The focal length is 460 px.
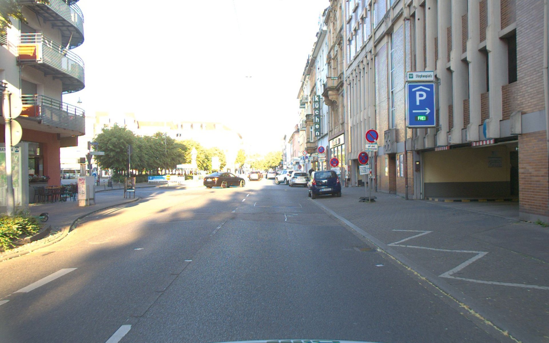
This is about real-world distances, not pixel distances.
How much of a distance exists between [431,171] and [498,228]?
10647 mm

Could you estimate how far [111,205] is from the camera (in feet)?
75.9

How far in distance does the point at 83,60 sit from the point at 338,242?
902 inches

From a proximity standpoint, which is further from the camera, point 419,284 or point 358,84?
point 358,84

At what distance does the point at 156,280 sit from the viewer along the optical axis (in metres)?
6.52

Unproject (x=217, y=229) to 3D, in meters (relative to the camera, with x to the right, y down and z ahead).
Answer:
(-1.60, 1.51, 11.99)

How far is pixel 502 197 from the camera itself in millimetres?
18897

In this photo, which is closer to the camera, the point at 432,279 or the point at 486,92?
the point at 432,279

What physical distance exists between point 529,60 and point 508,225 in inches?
156

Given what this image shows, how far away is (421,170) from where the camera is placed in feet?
69.0

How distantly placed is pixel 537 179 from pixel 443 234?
9.59 feet

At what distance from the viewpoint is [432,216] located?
14150mm

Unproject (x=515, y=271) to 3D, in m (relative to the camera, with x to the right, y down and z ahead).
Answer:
(3.53, 1.46, 6.88)

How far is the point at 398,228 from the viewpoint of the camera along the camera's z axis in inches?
475

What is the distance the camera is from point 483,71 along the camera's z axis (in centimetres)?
1450

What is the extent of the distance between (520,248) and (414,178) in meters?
12.7

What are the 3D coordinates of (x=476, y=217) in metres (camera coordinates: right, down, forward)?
(5.63, 1.33, 13.17)

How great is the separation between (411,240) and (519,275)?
11.7ft

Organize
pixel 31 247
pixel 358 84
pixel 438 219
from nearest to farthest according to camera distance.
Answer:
pixel 31 247 < pixel 438 219 < pixel 358 84

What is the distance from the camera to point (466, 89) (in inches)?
622

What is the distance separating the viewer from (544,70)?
10.7 meters

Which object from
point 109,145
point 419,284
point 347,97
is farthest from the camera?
point 109,145

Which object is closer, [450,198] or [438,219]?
[438,219]
